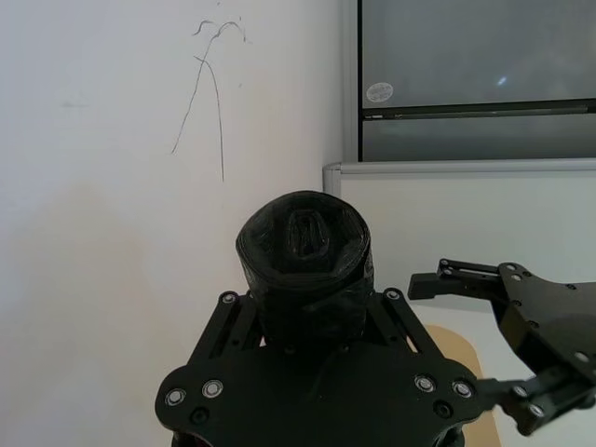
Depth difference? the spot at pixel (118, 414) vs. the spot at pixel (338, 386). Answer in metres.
0.12

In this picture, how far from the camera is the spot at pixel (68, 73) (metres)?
0.18

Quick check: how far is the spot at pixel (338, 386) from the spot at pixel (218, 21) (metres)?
0.32

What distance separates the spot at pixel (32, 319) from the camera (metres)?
0.17

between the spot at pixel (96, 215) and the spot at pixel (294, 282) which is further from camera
spot at pixel (96, 215)

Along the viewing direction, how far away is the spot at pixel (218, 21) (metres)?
0.32

